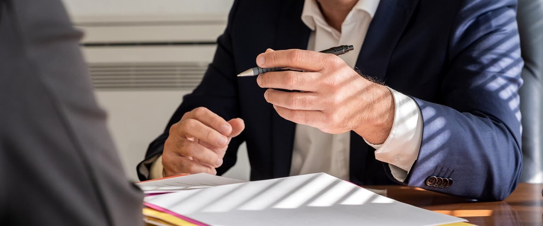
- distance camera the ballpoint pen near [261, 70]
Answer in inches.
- 32.4 in
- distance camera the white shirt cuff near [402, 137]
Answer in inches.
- 33.0 in
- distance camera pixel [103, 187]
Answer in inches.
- 19.2 in
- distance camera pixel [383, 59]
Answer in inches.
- 40.4 in
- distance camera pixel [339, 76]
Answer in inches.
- 31.7 in
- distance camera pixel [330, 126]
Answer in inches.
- 32.4 in
